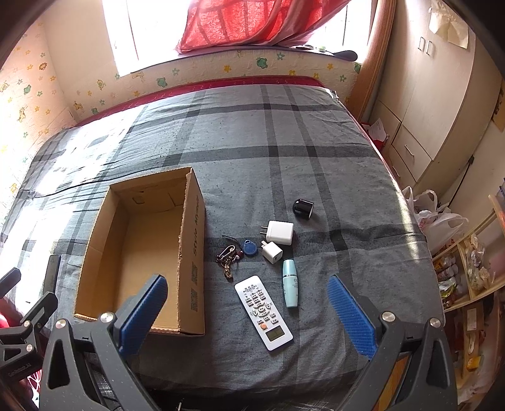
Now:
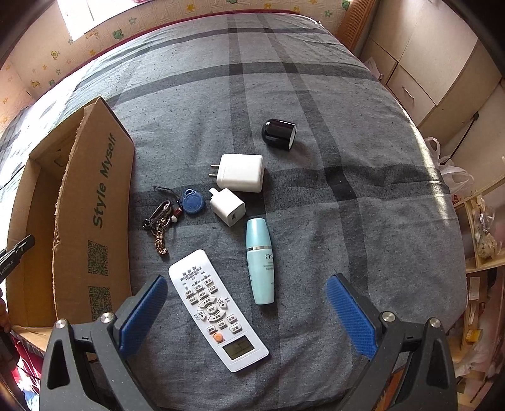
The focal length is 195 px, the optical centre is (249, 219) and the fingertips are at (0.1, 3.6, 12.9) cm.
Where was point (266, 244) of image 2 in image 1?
[294, 273]
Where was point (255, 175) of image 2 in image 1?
[289, 235]
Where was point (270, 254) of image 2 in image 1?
[296, 279]
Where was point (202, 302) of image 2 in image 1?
[255, 305]
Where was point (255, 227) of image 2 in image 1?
[288, 264]
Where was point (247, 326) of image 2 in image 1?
[281, 319]
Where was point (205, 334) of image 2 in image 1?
[256, 324]
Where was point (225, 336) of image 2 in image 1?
[267, 326]
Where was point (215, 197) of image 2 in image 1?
[265, 246]
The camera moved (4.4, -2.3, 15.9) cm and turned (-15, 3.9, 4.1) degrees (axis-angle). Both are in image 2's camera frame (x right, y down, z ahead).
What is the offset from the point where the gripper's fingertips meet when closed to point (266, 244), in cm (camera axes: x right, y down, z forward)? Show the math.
In image 1: (294, 273)
Lens distortion: too large to triangulate
Depth by eye ≈ 19.3 cm
Right of the camera = (x − centre x) × depth ÷ focal length = (266 − 249) × 19.3 ÷ 195 = 1.7 cm
Down from the camera = (y − centre y) × depth ÷ focal length = (244 − 219) × 19.3 ÷ 195 = 2.5 cm
From the fingertips = (right, down, depth) − fingertips = (1.7, 2.5, 19.3) − (0.1, 3.6, 12.9) = (1.6, -1.1, 6.4) cm
If I closed now, would that point be between the fingertips? no
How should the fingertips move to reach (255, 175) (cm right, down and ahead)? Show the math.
In image 1: (289, 235)
Lens distortion: small
With the camera's turn undone = (289, 235) rotated by (15, -3.9, -4.1) degrees = (275, 181)
Parallax in x = 275 − 255 = 20 px
Pixels from centre = 275 − 249 = 26 px
Depth = (focal length × move right − pixels from centre × move ahead) ÷ parallax = (195 × 4.4 − 26 × 15.9) ÷ 20 = (858 − 413.4) ÷ 20 = 444.6 ÷ 20 = 22.2 cm
Right of the camera = (x − centre x) × depth ÷ focal length = (255 − 249) × 22.2 ÷ 195 = 0.7 cm
Down from the camera = (y − centre y) × depth ÷ focal length = (175 − 219) × 22.2 ÷ 195 = -5.0 cm
From the fingertips = (right, down, depth) − fingertips = (0.7, -5.0, 22.2) − (0.1, 3.6, 12.9) = (0.6, -8.6, 9.3) cm
If I closed now, would that point be between the fingertips? no
